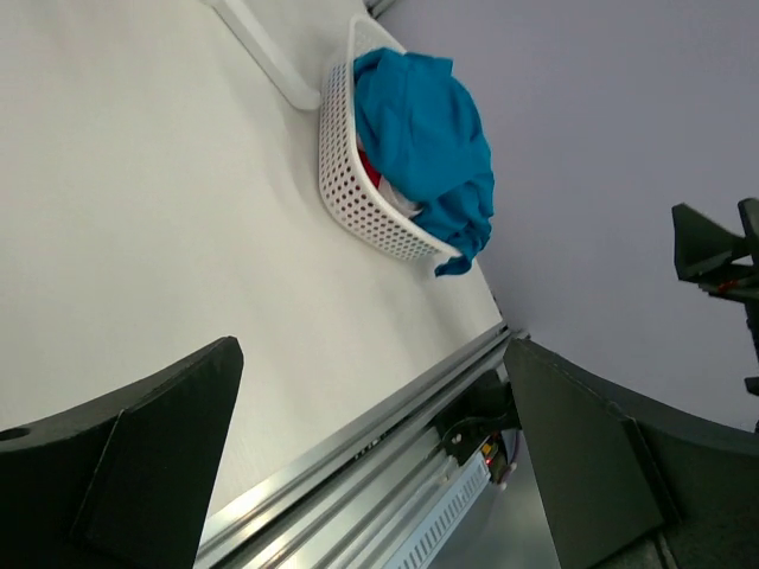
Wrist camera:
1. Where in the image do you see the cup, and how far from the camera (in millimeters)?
No cup in view, so I can't say.
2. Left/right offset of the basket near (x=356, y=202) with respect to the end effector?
I'd say 29 mm left.
